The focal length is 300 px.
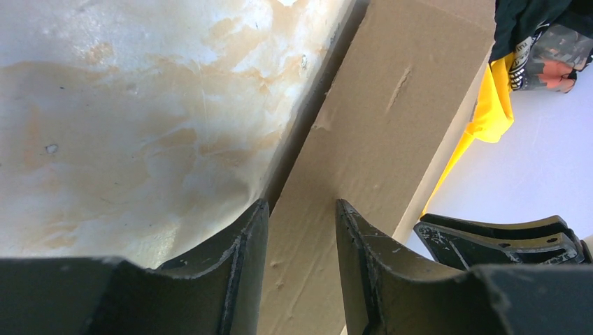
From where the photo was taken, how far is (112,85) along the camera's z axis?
0.08 meters

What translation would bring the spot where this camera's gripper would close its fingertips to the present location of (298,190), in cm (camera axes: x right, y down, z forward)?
(-0.2, -0.7, 1.0)

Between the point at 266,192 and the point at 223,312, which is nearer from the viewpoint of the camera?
the point at 223,312

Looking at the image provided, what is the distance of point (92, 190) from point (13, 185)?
0.70 inches

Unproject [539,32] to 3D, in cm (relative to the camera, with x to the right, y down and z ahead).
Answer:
(43.2, -24.6, 54.2)

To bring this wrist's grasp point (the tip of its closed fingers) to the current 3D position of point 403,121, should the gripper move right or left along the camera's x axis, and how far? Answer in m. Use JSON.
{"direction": "right", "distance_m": 0.049}

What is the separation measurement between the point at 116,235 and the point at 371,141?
4.48 inches

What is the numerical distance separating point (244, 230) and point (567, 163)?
2.579ft

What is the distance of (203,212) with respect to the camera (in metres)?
0.13

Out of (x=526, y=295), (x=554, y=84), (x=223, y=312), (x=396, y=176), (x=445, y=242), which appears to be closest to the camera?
(x=526, y=295)

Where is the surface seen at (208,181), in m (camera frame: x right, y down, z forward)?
(-0.038, 0.006, 0.124)

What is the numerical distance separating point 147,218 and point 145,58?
0.06m

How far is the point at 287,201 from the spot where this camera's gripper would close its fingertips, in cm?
1.3

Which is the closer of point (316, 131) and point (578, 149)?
point (316, 131)

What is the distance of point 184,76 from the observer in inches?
3.70

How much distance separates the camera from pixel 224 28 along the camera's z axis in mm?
98

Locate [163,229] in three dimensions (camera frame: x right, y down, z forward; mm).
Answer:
(-53, 24, 115)

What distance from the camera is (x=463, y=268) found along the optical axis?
0.29 m

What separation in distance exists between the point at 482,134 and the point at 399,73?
44.7 centimetres

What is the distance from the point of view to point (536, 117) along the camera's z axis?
0.66 meters

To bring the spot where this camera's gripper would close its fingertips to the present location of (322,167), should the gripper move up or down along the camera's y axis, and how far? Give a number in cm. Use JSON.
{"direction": "up", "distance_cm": 1.9}

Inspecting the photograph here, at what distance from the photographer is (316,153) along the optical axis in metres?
0.16

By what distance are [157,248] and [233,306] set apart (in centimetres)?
5.9

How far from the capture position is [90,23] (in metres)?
0.07

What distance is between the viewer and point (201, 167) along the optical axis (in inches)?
4.63

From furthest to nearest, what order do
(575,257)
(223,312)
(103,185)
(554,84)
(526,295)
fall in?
(554,84) > (575,257) > (103,185) > (223,312) > (526,295)
